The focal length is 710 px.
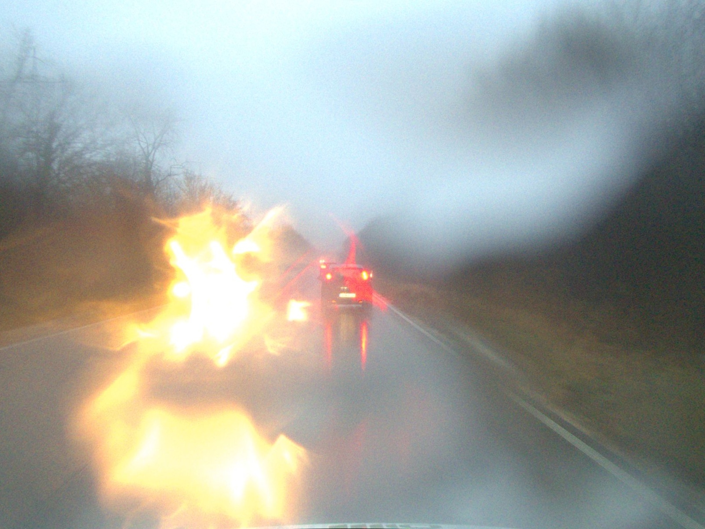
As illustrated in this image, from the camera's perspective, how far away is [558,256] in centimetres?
2254

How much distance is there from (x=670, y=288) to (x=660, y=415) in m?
9.38

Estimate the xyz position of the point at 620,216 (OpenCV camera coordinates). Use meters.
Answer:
(5.95, -1.01, 15.82)

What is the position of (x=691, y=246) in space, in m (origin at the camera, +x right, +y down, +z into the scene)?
(6.36, -0.32, 13.40)

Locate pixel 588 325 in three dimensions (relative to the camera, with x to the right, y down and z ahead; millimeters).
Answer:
(5604, 1384, 16893)

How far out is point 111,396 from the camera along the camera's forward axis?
7957 mm

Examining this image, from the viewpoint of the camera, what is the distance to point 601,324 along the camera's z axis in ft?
55.5

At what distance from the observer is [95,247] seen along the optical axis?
29.7 metres

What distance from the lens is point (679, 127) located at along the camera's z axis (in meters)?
14.7

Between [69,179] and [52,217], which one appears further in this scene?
[69,179]

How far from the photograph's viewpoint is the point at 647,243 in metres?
15.6

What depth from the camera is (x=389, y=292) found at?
22182 millimetres

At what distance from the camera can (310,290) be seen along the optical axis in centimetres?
2187

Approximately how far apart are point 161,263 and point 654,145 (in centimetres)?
3103

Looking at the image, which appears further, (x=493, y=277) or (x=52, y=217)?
(x=493, y=277)

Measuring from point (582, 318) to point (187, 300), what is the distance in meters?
11.8

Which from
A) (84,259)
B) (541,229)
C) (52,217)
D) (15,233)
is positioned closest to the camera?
(15,233)

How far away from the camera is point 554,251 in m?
22.7

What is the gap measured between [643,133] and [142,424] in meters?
12.7

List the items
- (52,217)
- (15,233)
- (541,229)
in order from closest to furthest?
1. (15,233)
2. (541,229)
3. (52,217)

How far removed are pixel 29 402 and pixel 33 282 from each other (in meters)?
17.3

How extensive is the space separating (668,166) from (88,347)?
11.8 meters

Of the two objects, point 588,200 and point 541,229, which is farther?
point 541,229
